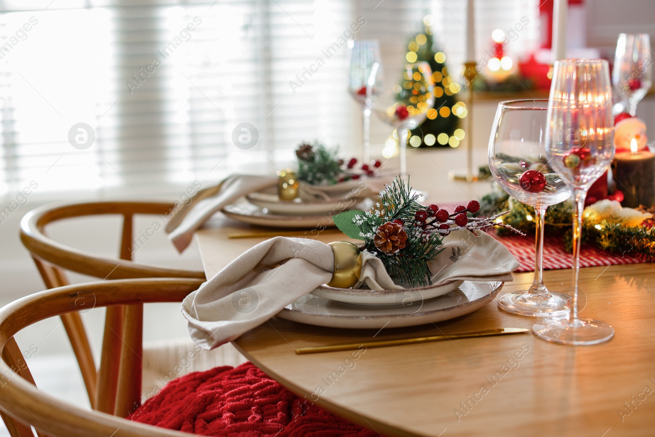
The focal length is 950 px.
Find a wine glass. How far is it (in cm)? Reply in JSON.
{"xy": [578, 168], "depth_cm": 93.9}
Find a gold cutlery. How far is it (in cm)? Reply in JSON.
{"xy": [409, 339], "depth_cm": 98.1}
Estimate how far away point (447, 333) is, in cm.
99.7
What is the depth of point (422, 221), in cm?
107.6
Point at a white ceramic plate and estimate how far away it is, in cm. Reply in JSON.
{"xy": [395, 312], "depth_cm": 99.5}
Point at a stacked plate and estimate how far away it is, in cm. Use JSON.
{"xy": [297, 208], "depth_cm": 146.3}
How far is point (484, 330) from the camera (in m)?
1.003
